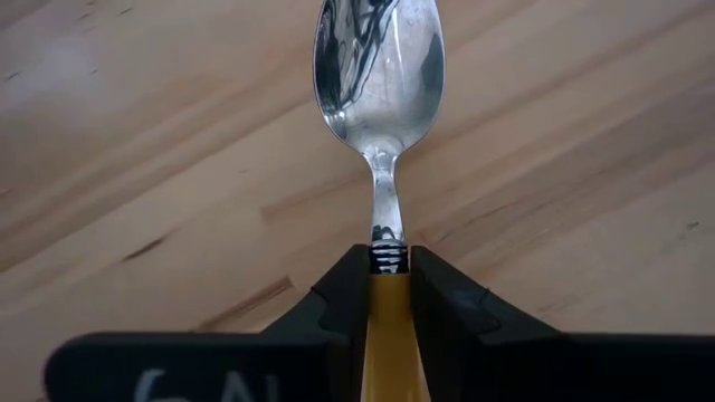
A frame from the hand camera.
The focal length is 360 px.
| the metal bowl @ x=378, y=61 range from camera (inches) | 5 |
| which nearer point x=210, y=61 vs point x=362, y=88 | point x=362, y=88 |
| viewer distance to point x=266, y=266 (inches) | 6 |
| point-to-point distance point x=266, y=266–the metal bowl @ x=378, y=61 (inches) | 3 |
